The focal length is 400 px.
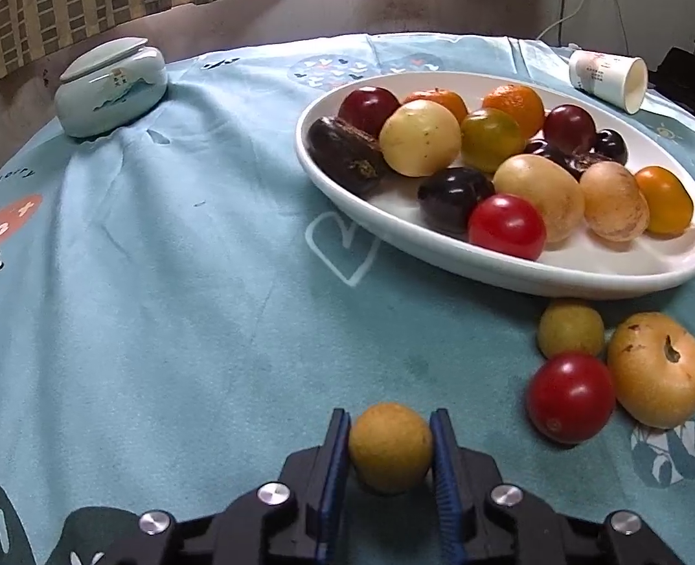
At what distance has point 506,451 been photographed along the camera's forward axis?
0.12m

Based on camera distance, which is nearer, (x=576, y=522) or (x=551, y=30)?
(x=576, y=522)

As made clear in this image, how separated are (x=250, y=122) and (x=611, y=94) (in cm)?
38.3

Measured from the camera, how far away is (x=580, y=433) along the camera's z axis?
103 millimetres

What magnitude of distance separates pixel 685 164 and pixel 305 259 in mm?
353

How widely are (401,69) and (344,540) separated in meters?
0.44

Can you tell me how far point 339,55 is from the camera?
424 mm

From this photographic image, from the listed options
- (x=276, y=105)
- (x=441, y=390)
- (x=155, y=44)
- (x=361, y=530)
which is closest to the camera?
(x=361, y=530)

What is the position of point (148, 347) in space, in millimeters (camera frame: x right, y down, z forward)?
(-85, 25, 151)

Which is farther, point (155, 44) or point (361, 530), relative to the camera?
point (155, 44)

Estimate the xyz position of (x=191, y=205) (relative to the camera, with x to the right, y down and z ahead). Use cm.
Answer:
(-9.3, -4.6, 22.1)

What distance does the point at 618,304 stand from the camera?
151 mm

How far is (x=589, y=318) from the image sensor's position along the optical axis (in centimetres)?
12.6

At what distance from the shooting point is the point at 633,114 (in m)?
0.34

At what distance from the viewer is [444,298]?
0.529 feet

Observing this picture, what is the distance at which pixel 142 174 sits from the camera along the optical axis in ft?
0.84

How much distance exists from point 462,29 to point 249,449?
1.13 metres
